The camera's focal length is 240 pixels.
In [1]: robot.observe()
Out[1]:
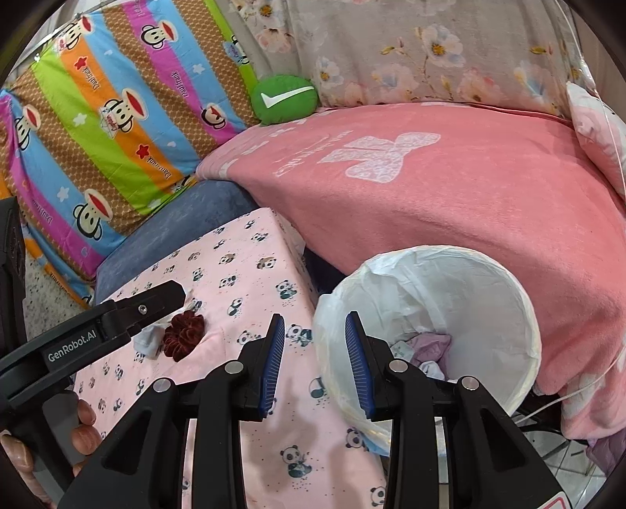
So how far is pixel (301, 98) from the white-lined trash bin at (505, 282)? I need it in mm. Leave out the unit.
1220
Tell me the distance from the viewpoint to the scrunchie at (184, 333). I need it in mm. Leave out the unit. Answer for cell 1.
304
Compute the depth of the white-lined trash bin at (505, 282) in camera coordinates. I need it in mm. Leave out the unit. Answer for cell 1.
225
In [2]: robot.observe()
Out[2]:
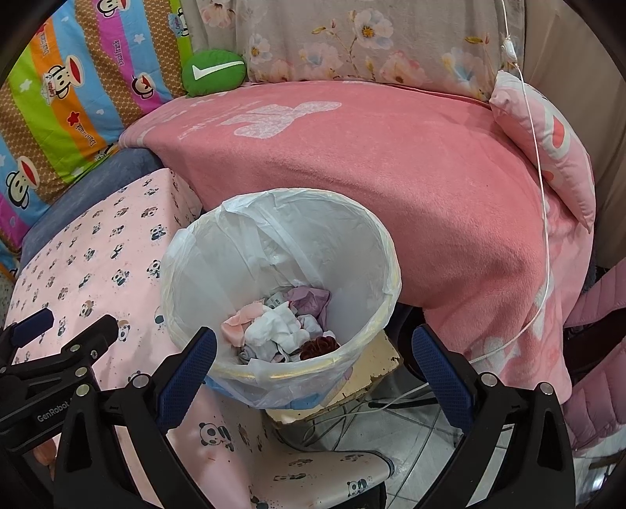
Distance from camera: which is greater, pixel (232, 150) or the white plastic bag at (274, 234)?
pixel (232, 150)
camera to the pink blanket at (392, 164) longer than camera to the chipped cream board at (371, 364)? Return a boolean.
False
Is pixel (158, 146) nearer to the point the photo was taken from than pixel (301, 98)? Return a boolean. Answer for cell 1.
True
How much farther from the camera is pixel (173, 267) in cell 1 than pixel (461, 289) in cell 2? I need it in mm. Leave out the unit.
213
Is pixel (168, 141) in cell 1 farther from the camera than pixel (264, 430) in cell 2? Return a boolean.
True
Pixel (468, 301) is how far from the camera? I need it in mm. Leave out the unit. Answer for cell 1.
304
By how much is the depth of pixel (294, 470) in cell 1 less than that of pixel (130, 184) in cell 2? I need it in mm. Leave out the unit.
284
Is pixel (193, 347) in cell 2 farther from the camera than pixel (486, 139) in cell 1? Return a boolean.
False
